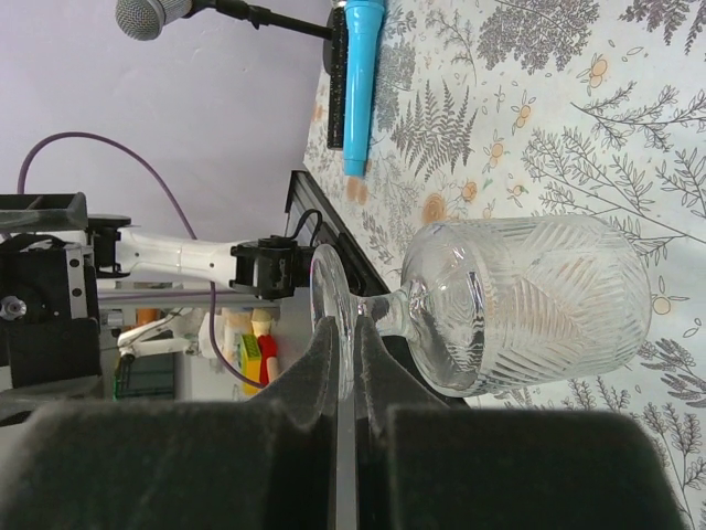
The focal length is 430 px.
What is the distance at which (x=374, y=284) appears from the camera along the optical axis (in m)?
0.546

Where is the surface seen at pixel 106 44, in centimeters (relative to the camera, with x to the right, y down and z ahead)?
(-38.4, -34.9, 66.6)

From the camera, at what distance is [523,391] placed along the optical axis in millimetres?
318

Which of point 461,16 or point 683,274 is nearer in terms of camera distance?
point 683,274

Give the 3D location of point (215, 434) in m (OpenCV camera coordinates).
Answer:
(-0.011, 0.013, 0.033)

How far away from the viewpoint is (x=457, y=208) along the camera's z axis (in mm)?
394

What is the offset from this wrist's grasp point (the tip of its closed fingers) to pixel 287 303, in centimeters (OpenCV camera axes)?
(-13.9, 5.1, 77.5)

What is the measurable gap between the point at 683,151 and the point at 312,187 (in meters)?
0.625

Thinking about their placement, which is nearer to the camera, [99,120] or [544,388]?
[544,388]

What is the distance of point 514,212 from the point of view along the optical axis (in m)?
0.329

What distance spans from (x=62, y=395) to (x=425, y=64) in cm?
42.5

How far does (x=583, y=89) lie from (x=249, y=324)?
0.924 m

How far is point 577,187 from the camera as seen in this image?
0.916 ft

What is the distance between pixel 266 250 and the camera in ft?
1.893

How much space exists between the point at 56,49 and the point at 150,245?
1.126ft

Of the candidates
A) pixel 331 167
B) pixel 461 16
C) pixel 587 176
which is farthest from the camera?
pixel 331 167

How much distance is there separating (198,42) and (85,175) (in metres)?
0.303

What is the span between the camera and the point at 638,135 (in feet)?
0.798

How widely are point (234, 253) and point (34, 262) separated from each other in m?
0.305

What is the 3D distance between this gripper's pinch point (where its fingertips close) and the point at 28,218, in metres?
0.183

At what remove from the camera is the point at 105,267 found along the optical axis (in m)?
0.620

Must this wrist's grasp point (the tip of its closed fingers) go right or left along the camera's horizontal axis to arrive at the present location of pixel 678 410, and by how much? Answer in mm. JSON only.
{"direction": "right", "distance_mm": 169}

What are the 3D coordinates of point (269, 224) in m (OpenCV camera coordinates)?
(-0.180, -0.097, 0.931)

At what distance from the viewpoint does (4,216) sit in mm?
220

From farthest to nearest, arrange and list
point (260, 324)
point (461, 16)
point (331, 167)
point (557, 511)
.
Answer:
point (260, 324) > point (331, 167) > point (461, 16) > point (557, 511)

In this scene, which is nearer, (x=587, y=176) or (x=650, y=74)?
(x=650, y=74)

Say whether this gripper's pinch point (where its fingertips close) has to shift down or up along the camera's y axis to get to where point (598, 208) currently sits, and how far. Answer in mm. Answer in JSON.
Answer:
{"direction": "up", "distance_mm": 57}
